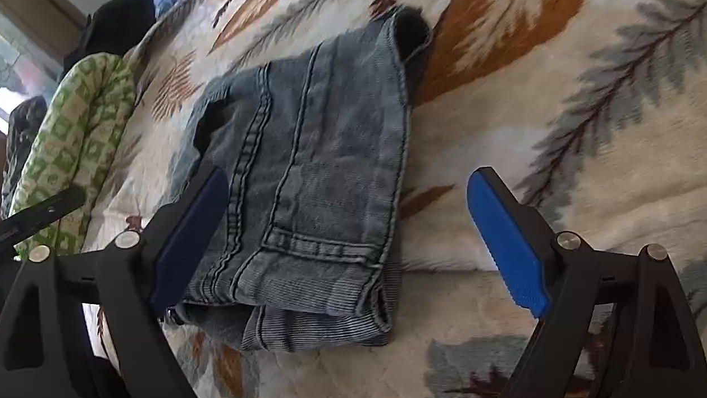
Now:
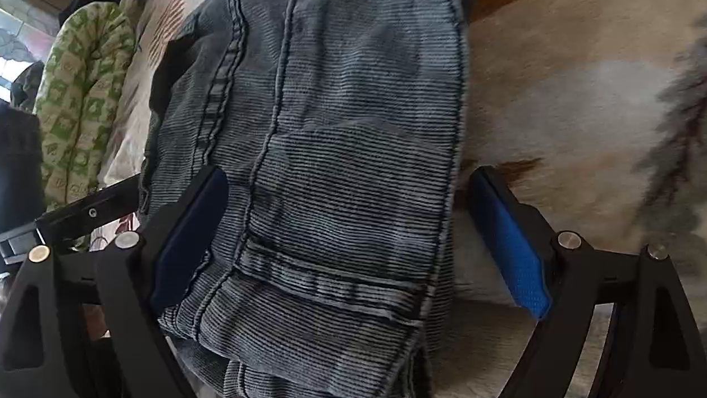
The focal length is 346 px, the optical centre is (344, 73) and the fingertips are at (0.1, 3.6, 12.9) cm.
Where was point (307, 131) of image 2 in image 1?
[315, 163]
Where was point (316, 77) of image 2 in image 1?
[321, 133]
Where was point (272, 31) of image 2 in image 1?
[291, 103]
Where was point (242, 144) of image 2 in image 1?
[270, 171]
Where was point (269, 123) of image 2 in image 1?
[289, 159]
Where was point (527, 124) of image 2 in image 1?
[448, 165]
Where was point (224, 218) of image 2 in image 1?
[257, 216]
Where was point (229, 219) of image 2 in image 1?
[260, 216]
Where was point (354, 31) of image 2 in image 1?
[345, 106]
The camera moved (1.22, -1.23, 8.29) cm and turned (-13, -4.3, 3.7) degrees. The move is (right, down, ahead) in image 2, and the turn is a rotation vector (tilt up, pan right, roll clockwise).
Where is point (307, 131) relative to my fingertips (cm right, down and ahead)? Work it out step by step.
Match in image 1: (315, 163)
Lens distortion: small
Without the rotation = (315, 163) rotated by (13, 4.3, -3.7) degrees = (345, 83)
Shift in y = 83 - 131 = -48 px
Pixels from centre = 83 - 73 = 10 px
Depth = (focal length * move down - pixels from centre * move ahead) / shift = (346 * (-1.23) - 10 * 8.29) / (-48) = (-425.58 - 82.9) / (-48) = -508.48 / (-48) = 10.6 cm
Right of the camera = (x - centre x) * depth / focal length = (307 - 344) * 10.6 / 346 = -1.1 cm
Down from the camera = (y - centre y) * depth / focal length = (131 - 73) * 10.6 / 346 = 1.8 cm
Offset = (right, down, depth) - fingertips = (-1.1, 1.8, 10.6) - (0.1, 3.6, 12.9) = (-1.2, -1.8, -2.3) cm
Between the fingers? no
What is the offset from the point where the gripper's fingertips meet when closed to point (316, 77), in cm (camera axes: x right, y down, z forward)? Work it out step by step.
Match in image 1: (321, 133)
Lens distortion: small
Without the rotation = (321, 133) rotated by (13, 4.3, -3.7) degrees = (349, 54)
Shift in x = 349 - 316 = 33 px
Pixels from centre = 349 - 344 = 5 px
Depth = (focal length * move right - pixels from centre * move ahead) / shift = (346 * 1.22 - 5 * 8.29) / 33 = (422.12 - 41.45) / 33 = 380.67 / 33 = 11.5 cm
Right of the camera = (x - centre x) * depth / focal length = (316 - 344) * 11.5 / 346 = -0.9 cm
Down from the camera = (y - centre y) * depth / focal length = (77 - 73) * 11.5 / 346 = 0.1 cm
Offset = (right, down, depth) - fingertips = (-0.9, 0.1, 11.5) - (0.1, 3.6, 12.9) = (-1.0, -3.5, -1.4) cm
Between the fingers? no
